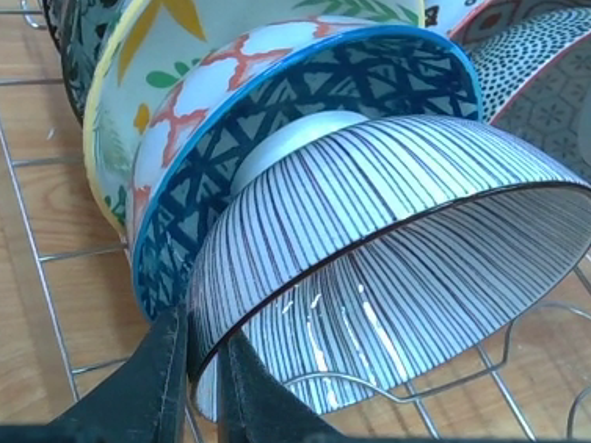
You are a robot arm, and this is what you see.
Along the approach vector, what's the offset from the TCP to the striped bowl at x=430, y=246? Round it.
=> The striped bowl at x=430, y=246 is 4 cm ahead.
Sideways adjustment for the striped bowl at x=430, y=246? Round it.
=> 6 cm right, roughly.
